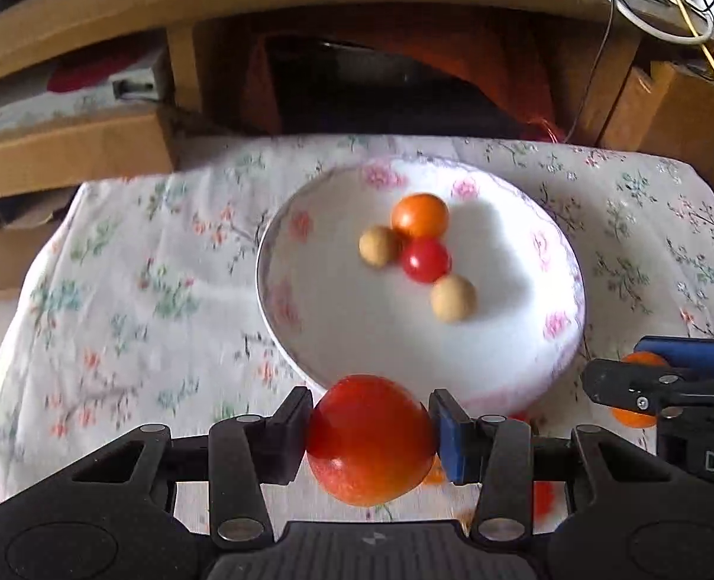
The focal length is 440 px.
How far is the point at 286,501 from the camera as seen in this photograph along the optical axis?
0.193 meters

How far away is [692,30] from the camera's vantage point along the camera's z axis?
278mm

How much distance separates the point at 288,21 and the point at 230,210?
0.631 ft

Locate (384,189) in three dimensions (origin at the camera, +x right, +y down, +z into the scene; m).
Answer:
(0.018, -0.066, 0.287)

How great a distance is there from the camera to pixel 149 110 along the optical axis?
27.1cm

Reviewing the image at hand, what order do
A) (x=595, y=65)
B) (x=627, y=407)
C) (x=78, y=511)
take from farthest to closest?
(x=595, y=65)
(x=627, y=407)
(x=78, y=511)

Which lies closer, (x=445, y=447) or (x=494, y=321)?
(x=445, y=447)

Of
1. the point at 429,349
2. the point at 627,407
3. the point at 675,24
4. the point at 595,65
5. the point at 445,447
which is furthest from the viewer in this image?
the point at 595,65

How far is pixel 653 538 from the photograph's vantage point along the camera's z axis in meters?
0.048

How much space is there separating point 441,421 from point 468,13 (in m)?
0.424

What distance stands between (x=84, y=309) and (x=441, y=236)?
0.750ft

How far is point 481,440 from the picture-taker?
10.4cm

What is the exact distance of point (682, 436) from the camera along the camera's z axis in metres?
0.093

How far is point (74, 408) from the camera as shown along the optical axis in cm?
20.4

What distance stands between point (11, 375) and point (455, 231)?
300 millimetres

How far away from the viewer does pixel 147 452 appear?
3.19 inches

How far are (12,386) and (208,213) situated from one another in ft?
0.585

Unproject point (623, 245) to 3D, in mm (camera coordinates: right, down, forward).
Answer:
(200, -35, 290)

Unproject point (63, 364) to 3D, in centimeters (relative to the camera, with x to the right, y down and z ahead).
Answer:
(-17.4, 4.3, 21.7)

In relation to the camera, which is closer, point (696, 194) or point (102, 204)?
point (102, 204)

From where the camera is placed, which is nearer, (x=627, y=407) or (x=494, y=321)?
(x=627, y=407)

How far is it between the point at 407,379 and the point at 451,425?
0.110m

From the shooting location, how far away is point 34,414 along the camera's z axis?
0.645ft
